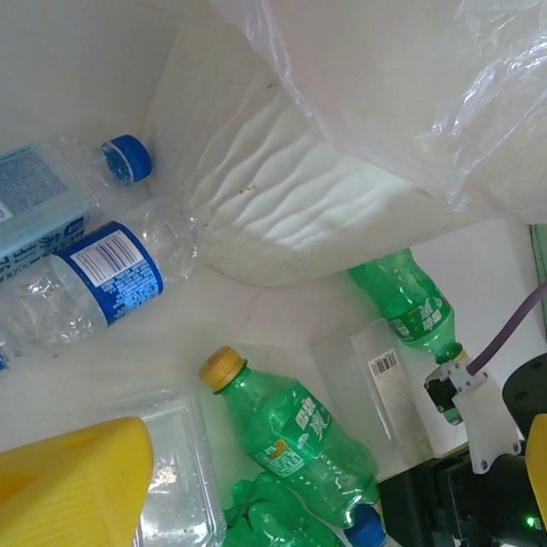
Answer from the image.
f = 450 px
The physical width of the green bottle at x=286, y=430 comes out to 59 millimeters.
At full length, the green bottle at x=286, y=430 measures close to 151 millimeters.
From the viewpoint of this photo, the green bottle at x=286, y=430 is 305 millimeters away.
